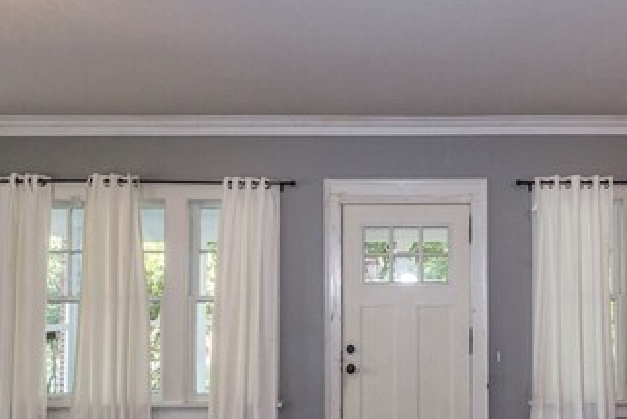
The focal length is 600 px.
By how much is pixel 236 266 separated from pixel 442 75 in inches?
73.4

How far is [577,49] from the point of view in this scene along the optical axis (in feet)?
9.63

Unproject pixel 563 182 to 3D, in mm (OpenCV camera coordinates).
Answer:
(1731, -193, 4007)

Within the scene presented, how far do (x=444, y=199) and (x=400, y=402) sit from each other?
1456 mm

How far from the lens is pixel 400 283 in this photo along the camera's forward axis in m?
4.18

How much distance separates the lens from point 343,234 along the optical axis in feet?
14.1

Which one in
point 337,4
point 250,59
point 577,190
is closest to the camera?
point 337,4

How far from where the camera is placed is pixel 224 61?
3.36 metres

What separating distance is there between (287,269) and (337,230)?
45cm

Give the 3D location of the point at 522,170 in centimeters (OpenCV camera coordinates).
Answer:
(148, -28, 413)

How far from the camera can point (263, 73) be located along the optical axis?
350 cm

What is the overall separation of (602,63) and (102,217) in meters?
3.30

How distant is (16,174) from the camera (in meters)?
4.56

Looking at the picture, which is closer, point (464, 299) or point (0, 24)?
point (0, 24)

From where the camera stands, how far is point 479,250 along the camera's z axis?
13.4 ft

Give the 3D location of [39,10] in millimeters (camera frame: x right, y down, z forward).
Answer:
(-1129, -822, 2913)

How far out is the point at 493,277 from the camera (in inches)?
160

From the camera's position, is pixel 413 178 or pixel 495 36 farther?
pixel 413 178

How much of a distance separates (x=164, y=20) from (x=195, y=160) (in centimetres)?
165

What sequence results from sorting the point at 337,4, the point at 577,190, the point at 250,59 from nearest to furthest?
the point at 337,4 < the point at 250,59 < the point at 577,190

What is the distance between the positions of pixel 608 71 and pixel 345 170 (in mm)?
1844

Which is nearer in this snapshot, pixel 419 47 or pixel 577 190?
pixel 419 47

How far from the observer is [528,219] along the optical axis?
406 centimetres
